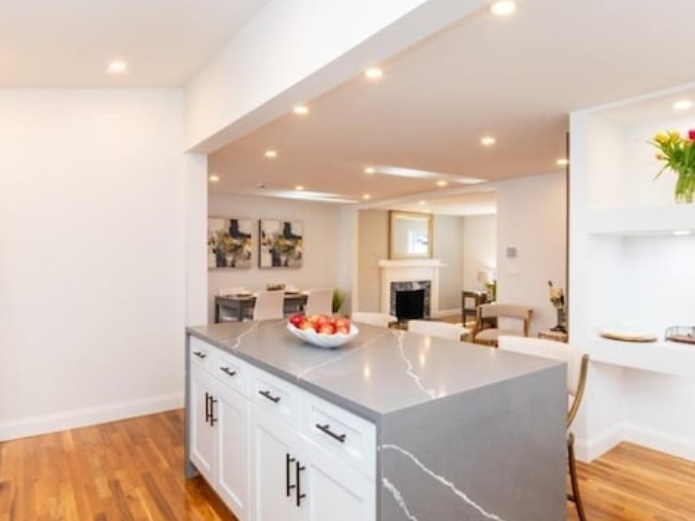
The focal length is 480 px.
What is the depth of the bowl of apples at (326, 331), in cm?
239.1
